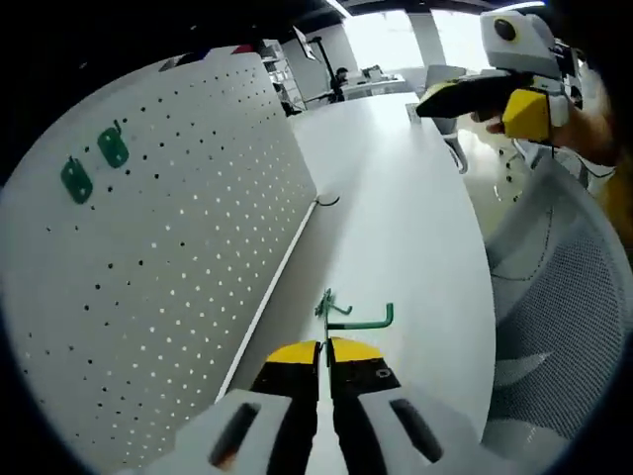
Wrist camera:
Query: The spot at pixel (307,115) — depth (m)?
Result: 1.486 metres
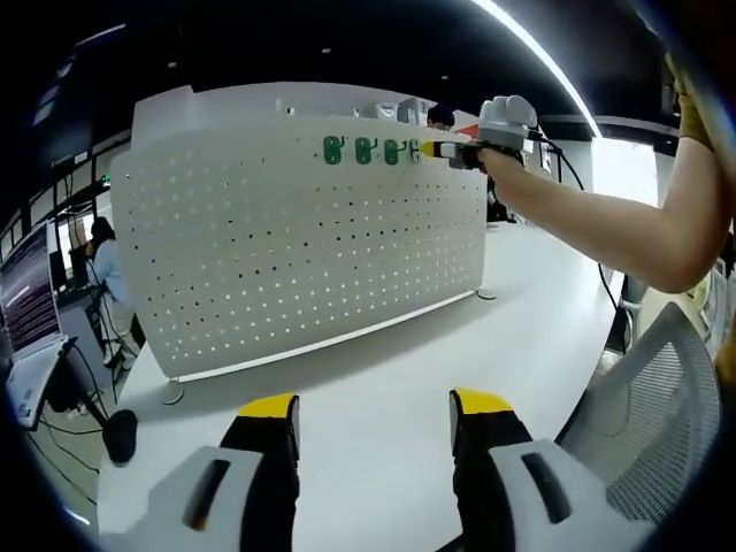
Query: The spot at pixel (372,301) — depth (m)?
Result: 0.431 metres
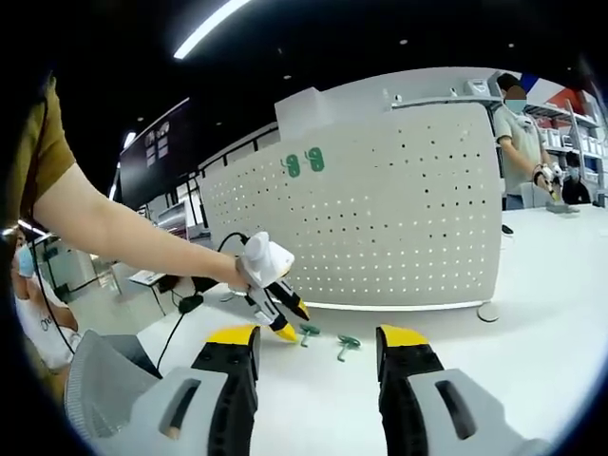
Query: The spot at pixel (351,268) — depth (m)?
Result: 0.385 metres
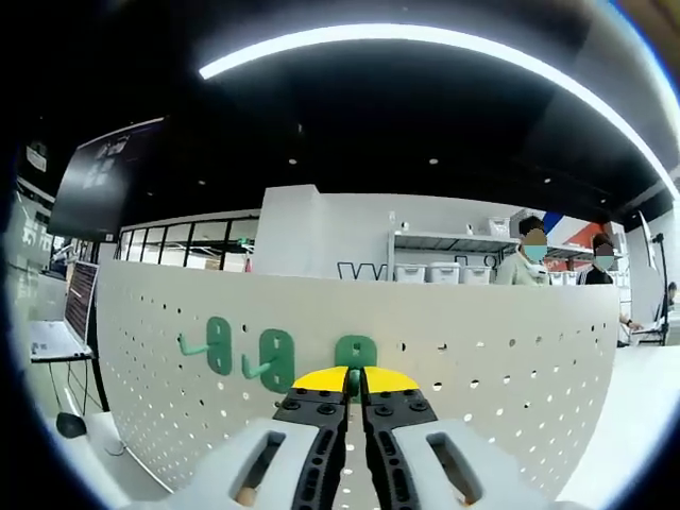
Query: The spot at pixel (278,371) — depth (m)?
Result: 0.128 metres
